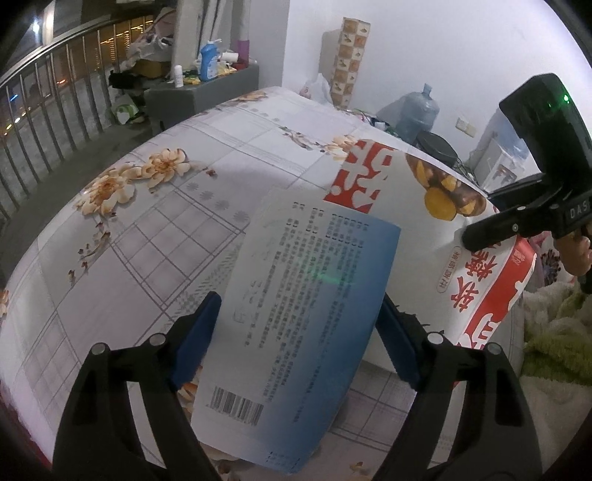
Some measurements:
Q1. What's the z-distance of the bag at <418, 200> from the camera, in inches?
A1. The bag at <418, 200> appears at a camera distance of 4.9 inches.

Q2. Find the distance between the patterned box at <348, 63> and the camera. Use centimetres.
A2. Measured from the camera, the patterned box at <348, 63> is 121.2 centimetres away.

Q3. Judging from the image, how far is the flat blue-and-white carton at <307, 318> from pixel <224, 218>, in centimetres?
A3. The distance separating the flat blue-and-white carton at <307, 318> and pixel <224, 218> is roughly 14.0 centimetres.

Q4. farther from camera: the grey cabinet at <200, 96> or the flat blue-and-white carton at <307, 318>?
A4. When the grey cabinet at <200, 96> and the flat blue-and-white carton at <307, 318> are compared by camera distance, the farther is the grey cabinet.

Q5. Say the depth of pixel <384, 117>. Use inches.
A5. The distance from the camera to pixel <384, 117> is 60.2 inches.

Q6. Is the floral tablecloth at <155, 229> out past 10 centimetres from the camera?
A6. yep

